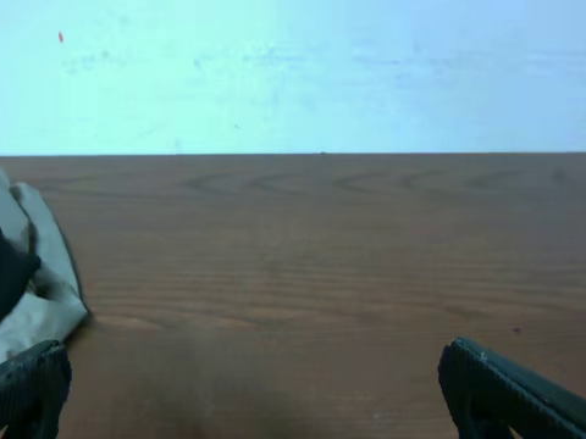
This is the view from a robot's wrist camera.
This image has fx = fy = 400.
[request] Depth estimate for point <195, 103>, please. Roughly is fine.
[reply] 56 cm, roughly.
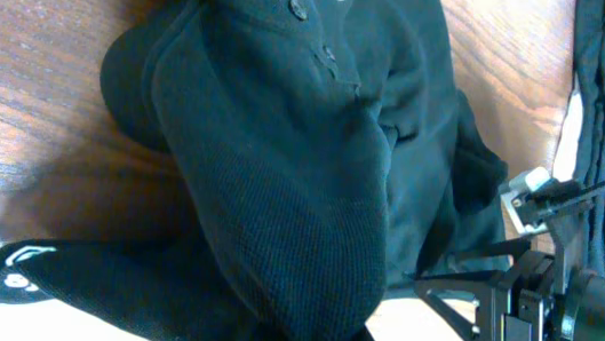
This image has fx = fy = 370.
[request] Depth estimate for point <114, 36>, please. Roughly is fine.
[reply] 21 cm, roughly.
